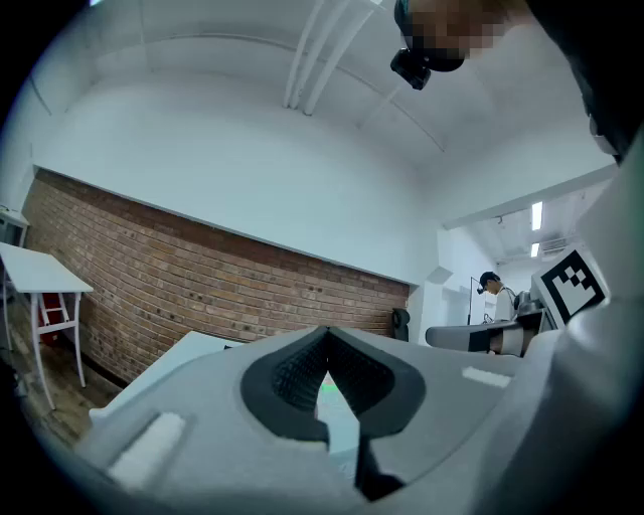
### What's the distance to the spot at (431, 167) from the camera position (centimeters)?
167.2cm.

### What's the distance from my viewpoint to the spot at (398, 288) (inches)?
56.4in.

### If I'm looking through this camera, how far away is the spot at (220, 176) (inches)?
31.1in.

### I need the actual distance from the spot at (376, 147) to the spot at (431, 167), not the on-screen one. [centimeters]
89.7cm.

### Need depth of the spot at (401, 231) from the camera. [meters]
1.377m.

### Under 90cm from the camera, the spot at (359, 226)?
No.

